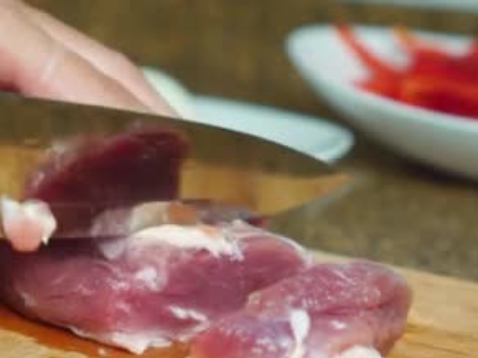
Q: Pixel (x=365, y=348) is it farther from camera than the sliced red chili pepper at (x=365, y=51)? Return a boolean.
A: False
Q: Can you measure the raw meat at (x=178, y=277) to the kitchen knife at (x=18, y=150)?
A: A string stretched from the raw meat at (x=178, y=277) to the kitchen knife at (x=18, y=150) would measure 0.070 meters.
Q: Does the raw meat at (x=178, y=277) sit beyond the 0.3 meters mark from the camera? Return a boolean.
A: True
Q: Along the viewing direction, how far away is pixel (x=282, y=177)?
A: The image puts pixel (x=282, y=177) at a depth of 0.631 meters.
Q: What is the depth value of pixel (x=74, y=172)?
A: The camera depth at pixel (x=74, y=172) is 0.593 meters.
